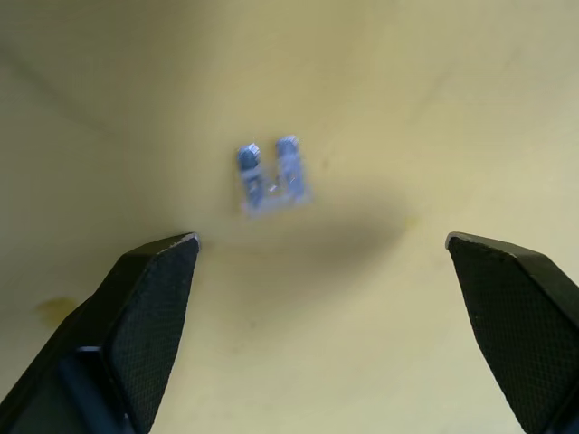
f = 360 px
Operator: What's the length of the vector from the pale fuse @ (270, 176) to the point at (490, 65)?
A: 0.072 metres
B: 0.127 metres
Robot: A
Operator: The point at (490, 65) — depth?
A: 0.158 metres
B: 0.064 metres
C: 0.247 metres
D: 0.101 metres
Robot: D
Operator: Say the depth of the point at (195, 77).
A: 0.079 metres
B: 0.117 metres
Robot: A
Operator: How far is the pale fuse @ (270, 176) from where the picture was taken?
A: 0.096 metres
B: 0.425 metres
C: 0.202 metres
Robot: A
